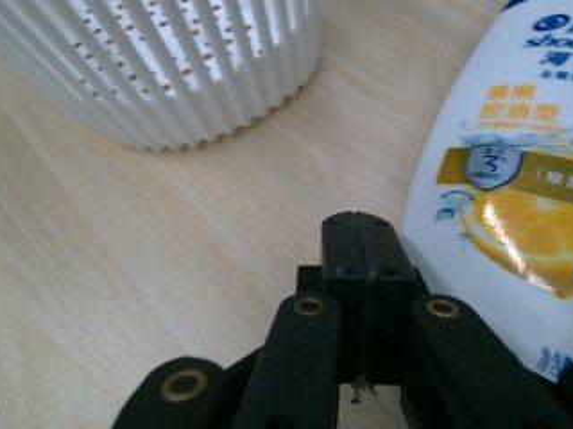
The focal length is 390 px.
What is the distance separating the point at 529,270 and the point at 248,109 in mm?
107

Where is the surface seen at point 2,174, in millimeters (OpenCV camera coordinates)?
(-118, -17, 171)

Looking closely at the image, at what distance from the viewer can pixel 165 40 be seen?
0.403 feet

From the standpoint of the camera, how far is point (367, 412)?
0.290 feet

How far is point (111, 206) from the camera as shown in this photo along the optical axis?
0.506 ft

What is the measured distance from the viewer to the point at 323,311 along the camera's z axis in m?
0.07

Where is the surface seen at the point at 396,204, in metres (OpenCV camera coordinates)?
(0.039, -0.003, 0.135)

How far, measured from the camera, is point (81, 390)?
126 millimetres

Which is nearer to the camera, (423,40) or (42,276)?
(42,276)

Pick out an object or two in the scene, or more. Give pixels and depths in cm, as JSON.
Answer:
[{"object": "shampoo bottle", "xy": [552, 151], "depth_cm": 9.7}]

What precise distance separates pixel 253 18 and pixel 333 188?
6.2 centimetres

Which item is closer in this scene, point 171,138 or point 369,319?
point 369,319

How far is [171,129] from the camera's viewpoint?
144mm

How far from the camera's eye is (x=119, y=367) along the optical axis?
127 mm

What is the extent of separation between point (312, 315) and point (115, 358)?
0.09 m

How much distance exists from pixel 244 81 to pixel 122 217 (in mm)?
68

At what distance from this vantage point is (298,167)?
0.15 metres

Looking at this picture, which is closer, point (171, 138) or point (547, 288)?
point (547, 288)
